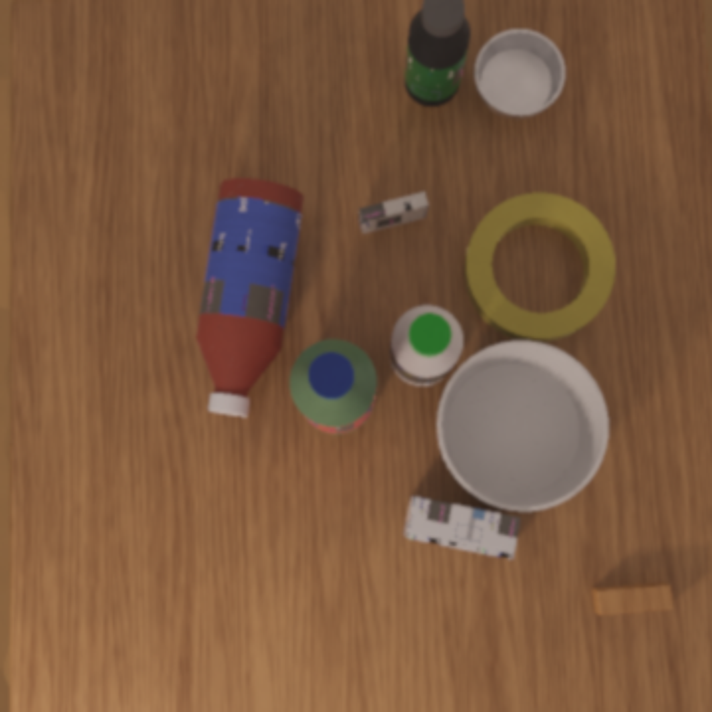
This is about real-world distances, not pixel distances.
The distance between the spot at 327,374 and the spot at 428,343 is 0.088 m.
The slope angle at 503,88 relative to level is 0°.
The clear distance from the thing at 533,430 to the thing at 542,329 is 0.012 m.
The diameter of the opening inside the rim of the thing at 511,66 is 0.066 m.
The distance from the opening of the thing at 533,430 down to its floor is 0.052 m.
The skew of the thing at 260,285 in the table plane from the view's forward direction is 12°.
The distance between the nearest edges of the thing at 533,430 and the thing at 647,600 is 0.076 m.
